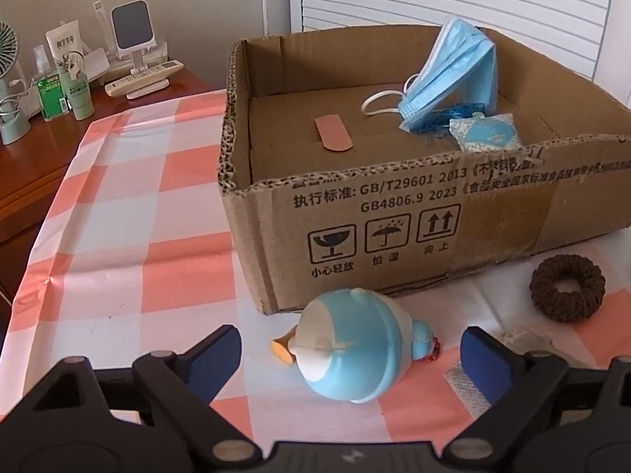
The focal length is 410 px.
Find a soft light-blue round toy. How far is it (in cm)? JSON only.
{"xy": [355, 342], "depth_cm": 14.0}
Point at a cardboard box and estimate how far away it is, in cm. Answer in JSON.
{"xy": [403, 210], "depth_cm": 16.9}
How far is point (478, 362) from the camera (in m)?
0.121
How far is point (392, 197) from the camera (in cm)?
16.2
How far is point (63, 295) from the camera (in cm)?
19.7
